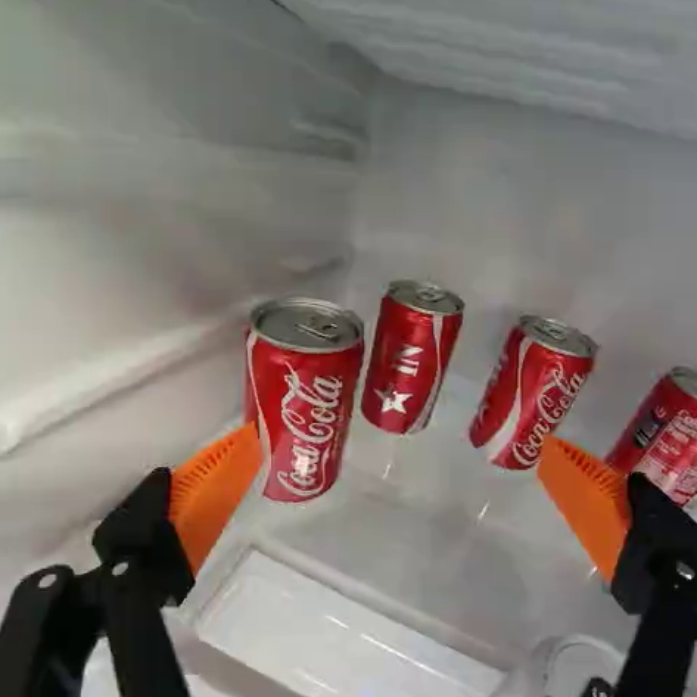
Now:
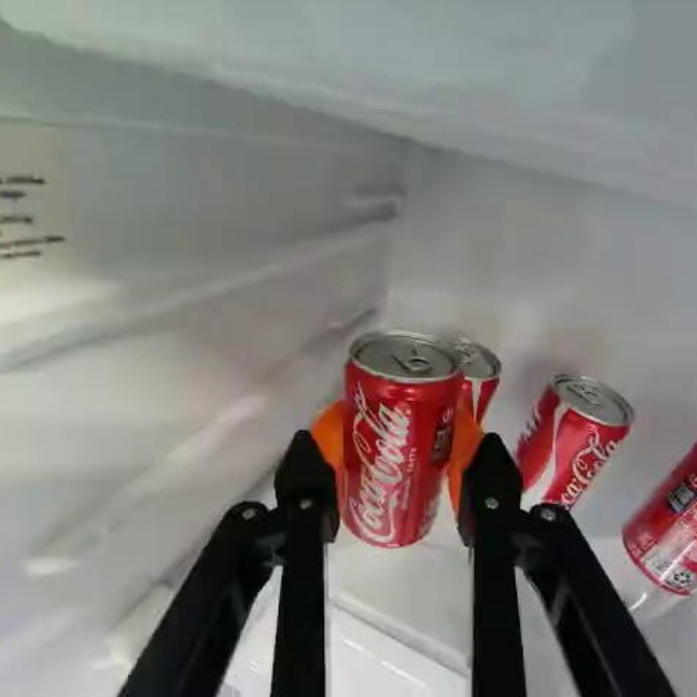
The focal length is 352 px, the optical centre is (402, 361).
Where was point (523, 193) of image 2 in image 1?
[487, 134]
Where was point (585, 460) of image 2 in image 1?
[551, 396]
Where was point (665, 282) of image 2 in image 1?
[629, 222]
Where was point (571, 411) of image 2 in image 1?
[534, 345]
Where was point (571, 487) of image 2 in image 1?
[537, 427]
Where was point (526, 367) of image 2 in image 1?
[496, 320]
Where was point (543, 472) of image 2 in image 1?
[509, 413]
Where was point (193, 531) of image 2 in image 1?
[131, 466]
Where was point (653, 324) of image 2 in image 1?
[619, 268]
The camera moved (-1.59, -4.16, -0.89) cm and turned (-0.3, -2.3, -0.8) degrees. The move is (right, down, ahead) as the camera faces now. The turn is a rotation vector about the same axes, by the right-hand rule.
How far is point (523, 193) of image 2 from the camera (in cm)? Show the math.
Same point in image 1: (487, 134)
Lens distortion: small
With the camera's turn undone = (487, 134) rotated by (0.3, 2.3, 0.8) degrees = (506, 130)
Disparity in y = 130 - 193 = -63 px
Pixels from centre = 130 - 361 = -231 px
Depth = (focal length * move down - pixels from centre * move ahead) / disparity = (352 * (-4.16) - (-231) * (-0.89)) / (-63) = (-1464.32 - 205.59) / (-63) = -1669.91 / (-63) = 26.5 cm
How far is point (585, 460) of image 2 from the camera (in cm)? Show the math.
Same point in image 1: (551, 396)
Lens distortion: small
With the camera's turn undone = (551, 396) rotated by (0.3, 2.3, 0.8) degrees = (567, 397)
Disparity in y = 397 - 460 = -63 px
Pixels from centre = 397 - 361 = 36 px
Depth = (focal length * move down - pixels from centre * move ahead) / disparity = (352 * (-4.16) - 36 * (-0.89)) / (-63) = (-1464.32 - (-32.04)) / (-63) = -1432.28 / (-63) = 22.7 cm
